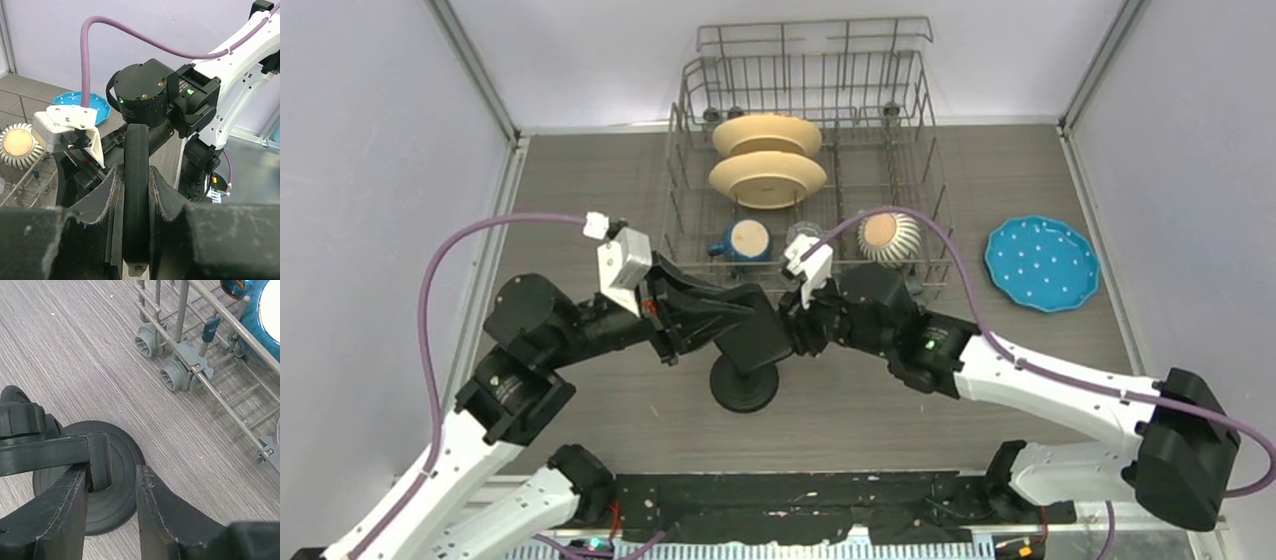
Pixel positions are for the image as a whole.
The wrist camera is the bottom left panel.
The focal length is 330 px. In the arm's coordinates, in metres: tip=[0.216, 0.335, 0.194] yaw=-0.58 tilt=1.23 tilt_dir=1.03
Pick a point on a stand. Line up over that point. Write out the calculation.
Stand: at (117, 452)
Where the gripper would land: (111, 472)
Gap right in the picture ≈ -0.013 m
Gap up in the picture ≈ 0.056 m
Picture right, in the arm's axes = (cos(yaw), sin(yaw)) = (cos(-0.58), sin(-0.58)) = (0.836, -0.548)
Picture up, in the arm's axes = (-sin(yaw), cos(yaw)) = (0.548, 0.836)
Move = gap right × picture right + gap up × picture up = -0.013 × (0.836, -0.548) + 0.056 × (0.548, 0.836) = (0.020, 0.054) m
New position = tip + move = (0.216, 0.335) + (0.020, 0.054) = (0.236, 0.389) m
Distance to move = √(0.020² + 0.054²) = 0.058 m
Lined up to begin with (within 0.02 m)? 0.058 ≥ 0.02, so no
